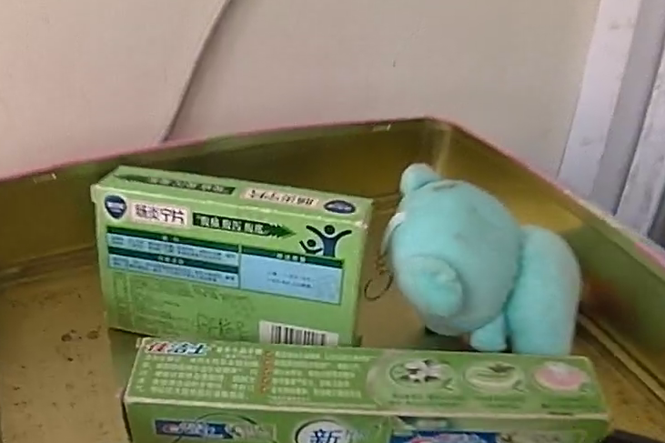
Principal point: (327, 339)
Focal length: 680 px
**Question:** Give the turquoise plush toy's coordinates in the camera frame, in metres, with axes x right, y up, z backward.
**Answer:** [0.075, 0.010, -0.279]

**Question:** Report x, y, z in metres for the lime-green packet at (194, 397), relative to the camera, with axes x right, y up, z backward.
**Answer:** [-0.042, -0.036, -0.252]

